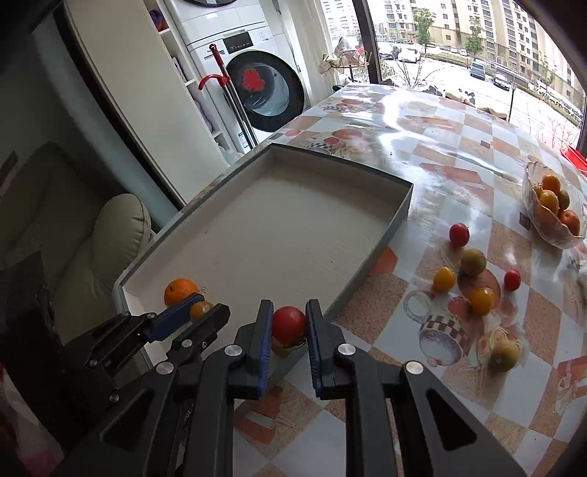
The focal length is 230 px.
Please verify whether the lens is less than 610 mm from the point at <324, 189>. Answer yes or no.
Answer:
Yes.
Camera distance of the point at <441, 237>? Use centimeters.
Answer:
About 18.7 cm from the camera.
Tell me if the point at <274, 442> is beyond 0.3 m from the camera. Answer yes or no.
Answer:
No.
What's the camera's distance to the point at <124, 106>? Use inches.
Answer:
About 19.0 in.
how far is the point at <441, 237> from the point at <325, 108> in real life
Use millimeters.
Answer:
They're about 380 mm apart.
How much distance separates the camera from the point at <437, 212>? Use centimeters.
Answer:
Somewhere near 20.3 cm.
